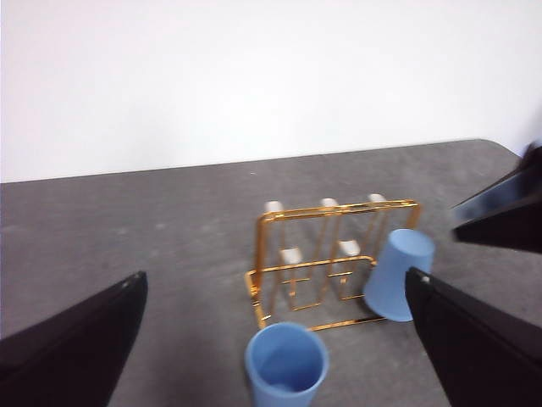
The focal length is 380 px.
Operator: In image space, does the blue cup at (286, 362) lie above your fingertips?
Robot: no
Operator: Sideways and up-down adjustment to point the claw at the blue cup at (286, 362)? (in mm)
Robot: right by 11 mm and down by 258 mm
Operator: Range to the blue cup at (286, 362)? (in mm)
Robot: approximately 448 mm
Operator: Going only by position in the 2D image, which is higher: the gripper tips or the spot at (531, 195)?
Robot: the spot at (531, 195)
